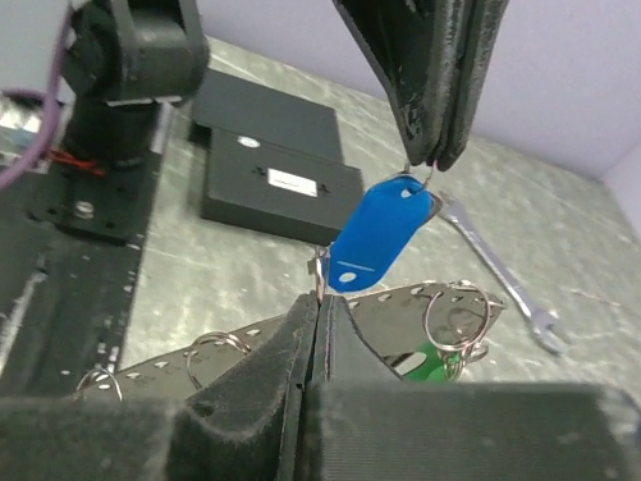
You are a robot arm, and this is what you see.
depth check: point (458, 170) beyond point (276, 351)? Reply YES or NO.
YES
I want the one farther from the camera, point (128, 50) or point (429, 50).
point (128, 50)
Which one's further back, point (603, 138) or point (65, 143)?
point (603, 138)
